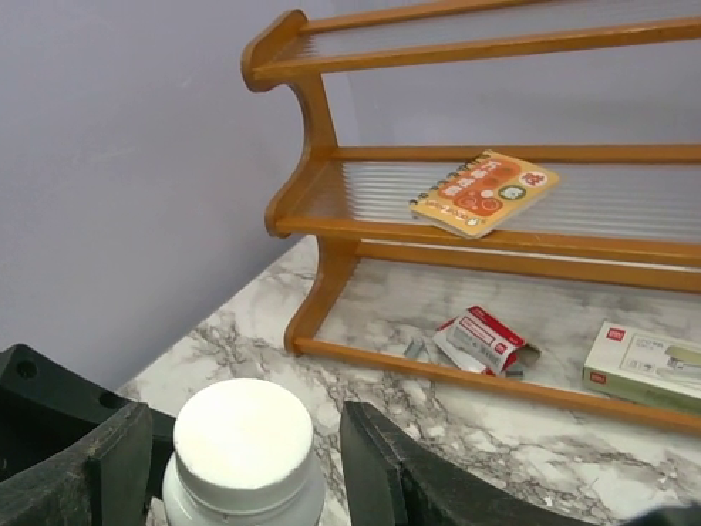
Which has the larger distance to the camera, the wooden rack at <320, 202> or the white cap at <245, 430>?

The wooden rack

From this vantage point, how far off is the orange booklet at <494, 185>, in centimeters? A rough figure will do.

About 48 cm

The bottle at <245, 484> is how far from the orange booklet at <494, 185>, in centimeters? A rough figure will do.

About 42 cm

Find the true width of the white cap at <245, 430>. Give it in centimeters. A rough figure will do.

About 4 cm

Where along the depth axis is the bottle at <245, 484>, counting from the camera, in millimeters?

About 143 mm

